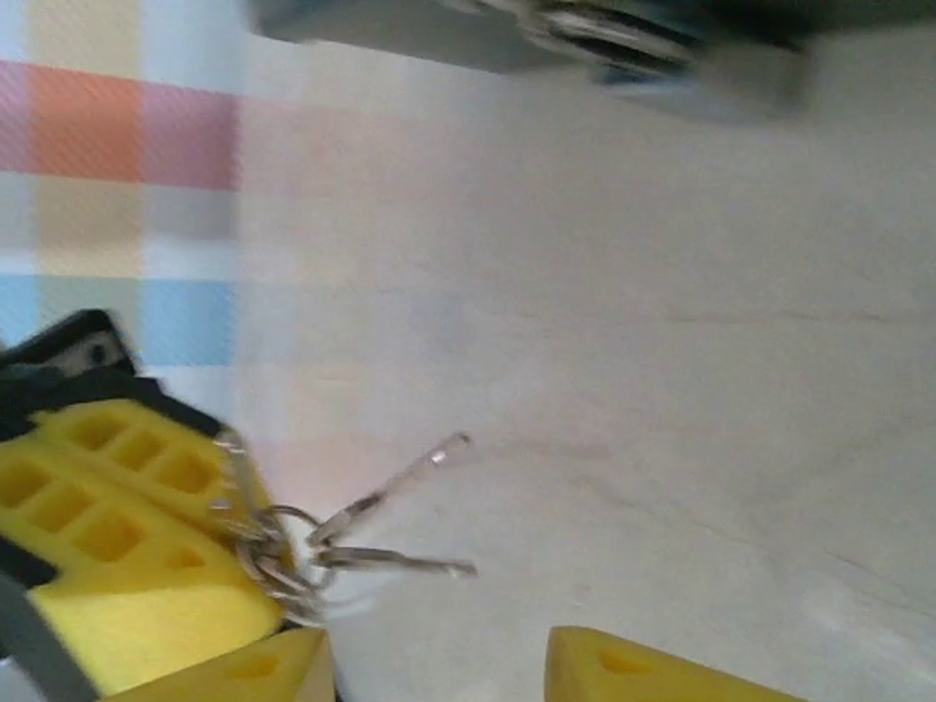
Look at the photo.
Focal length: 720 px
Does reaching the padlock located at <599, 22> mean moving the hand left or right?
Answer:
Easy: right.
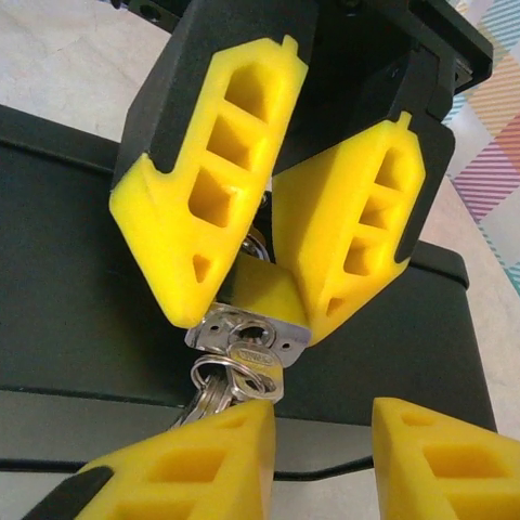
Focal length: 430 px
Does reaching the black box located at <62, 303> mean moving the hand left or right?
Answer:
Easy: left.
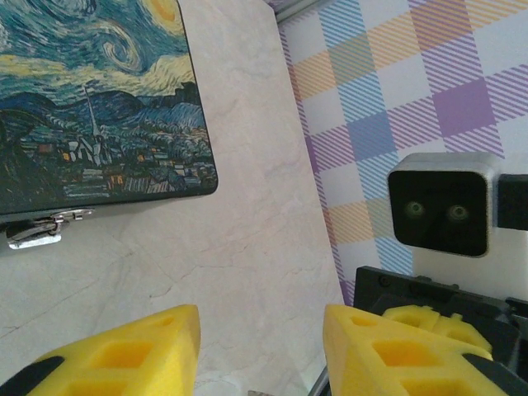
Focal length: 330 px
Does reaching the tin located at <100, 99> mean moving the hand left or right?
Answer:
Easy: left.
